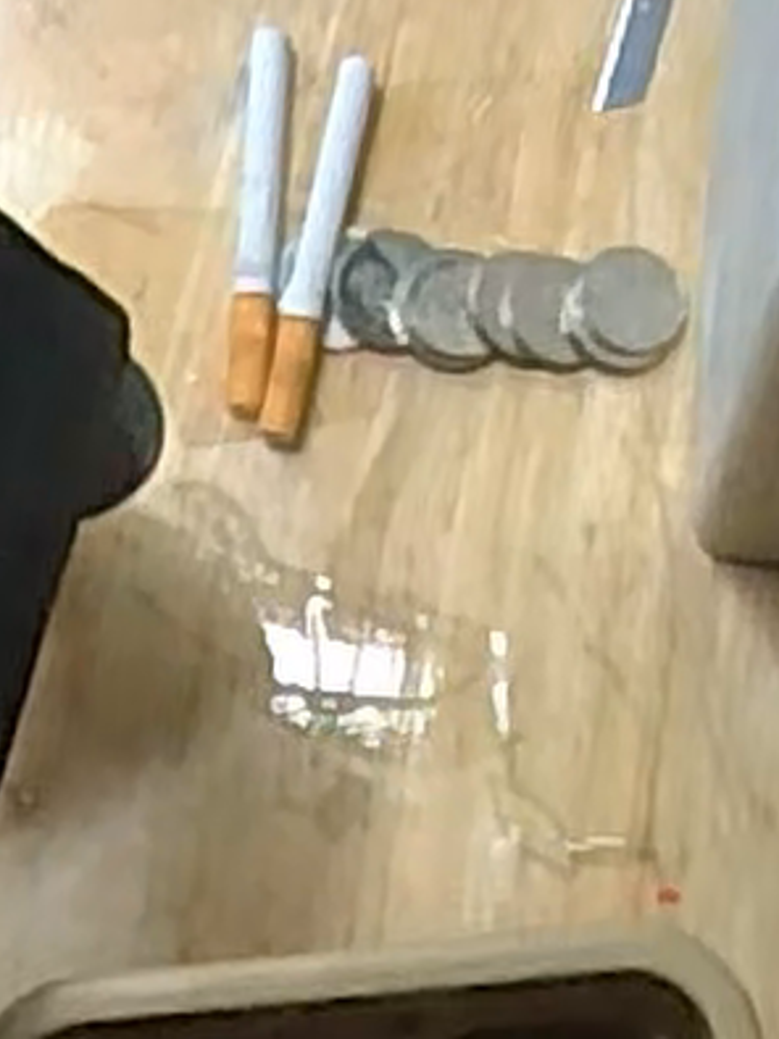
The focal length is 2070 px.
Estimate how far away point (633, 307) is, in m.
0.41
